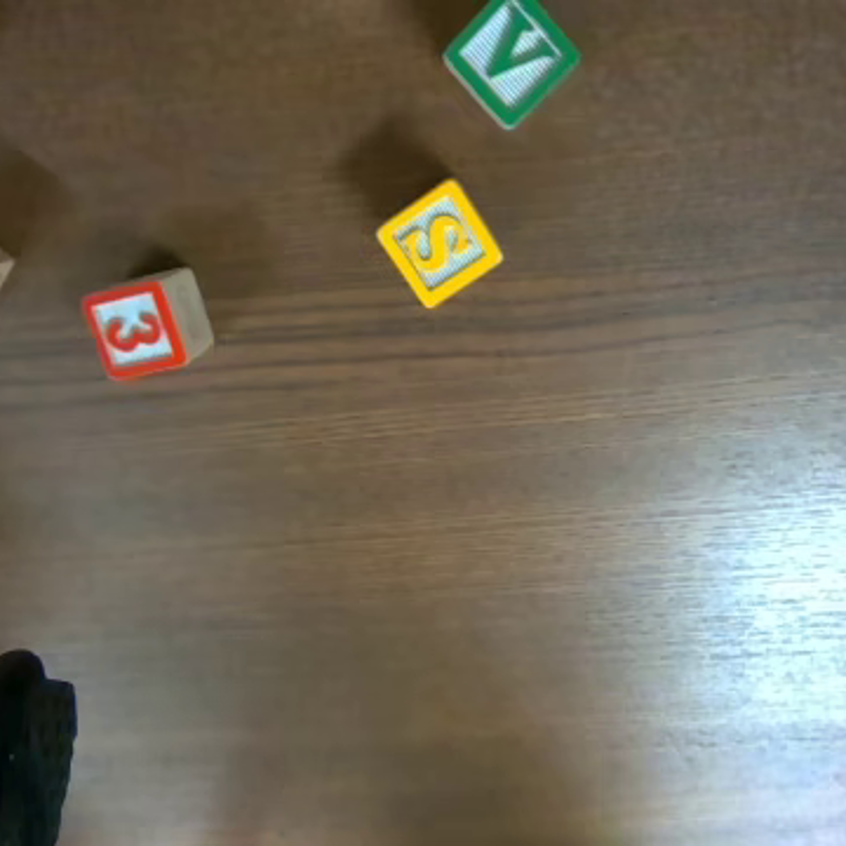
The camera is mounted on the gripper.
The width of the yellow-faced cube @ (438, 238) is 3.0cm.
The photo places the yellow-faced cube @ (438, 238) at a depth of 24.4cm.
